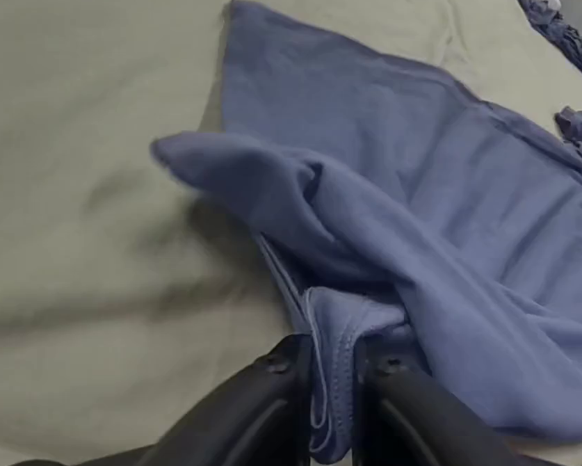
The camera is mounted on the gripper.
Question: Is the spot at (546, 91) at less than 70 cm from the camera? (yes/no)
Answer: yes

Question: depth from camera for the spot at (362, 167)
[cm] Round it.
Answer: 23

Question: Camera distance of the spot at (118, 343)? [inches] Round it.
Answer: 6

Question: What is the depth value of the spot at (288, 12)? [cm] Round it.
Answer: 30

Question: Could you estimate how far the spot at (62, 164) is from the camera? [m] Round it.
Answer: 0.17

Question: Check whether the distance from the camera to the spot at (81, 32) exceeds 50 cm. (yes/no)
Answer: no

